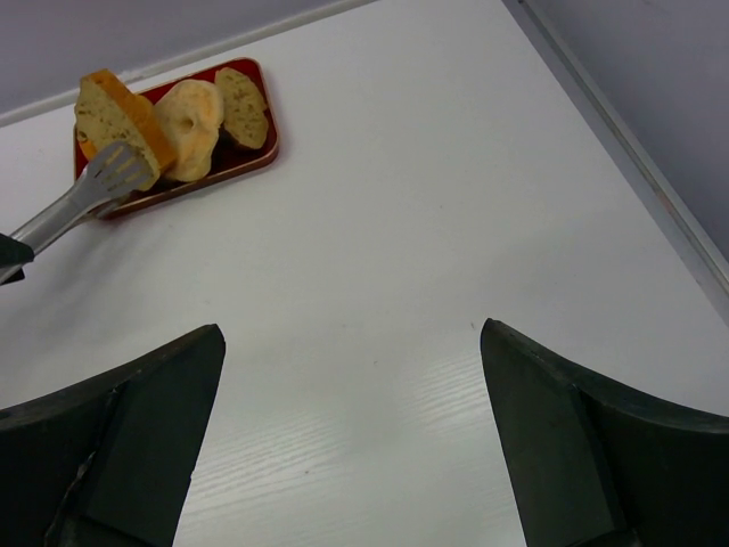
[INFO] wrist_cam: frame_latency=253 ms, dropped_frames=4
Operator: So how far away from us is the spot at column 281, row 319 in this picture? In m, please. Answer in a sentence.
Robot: It's about 0.414 m away.
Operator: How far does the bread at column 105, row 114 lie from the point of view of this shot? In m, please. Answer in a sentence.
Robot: The bread at column 105, row 114 sits about 0.435 m away.
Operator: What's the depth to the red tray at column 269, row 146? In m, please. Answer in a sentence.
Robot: I'd estimate 0.490 m.
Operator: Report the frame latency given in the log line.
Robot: 253 ms
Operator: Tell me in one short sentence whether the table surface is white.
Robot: Yes, the table surface is white.
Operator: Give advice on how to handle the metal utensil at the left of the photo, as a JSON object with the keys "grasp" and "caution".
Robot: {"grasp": "hold it by the handle end", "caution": "move it slowly so it doesn't knock what it is touching"}
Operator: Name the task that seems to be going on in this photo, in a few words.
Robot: Moving food with tongs
